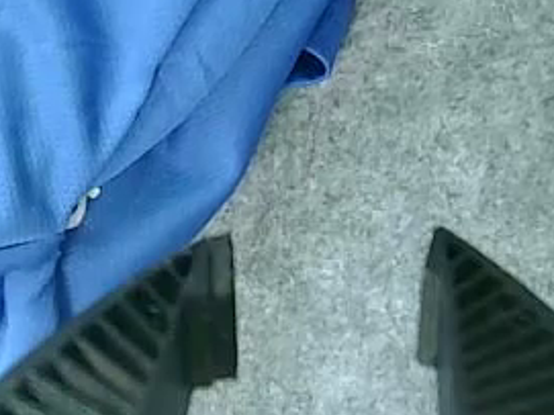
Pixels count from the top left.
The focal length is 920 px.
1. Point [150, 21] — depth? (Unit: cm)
19.5 cm
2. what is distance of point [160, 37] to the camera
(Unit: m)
0.194 m
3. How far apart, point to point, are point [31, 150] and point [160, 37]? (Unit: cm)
3.6 cm
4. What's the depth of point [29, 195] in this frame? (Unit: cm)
19.5 cm
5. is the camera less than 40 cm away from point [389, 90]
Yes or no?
yes
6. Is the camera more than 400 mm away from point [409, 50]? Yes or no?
no
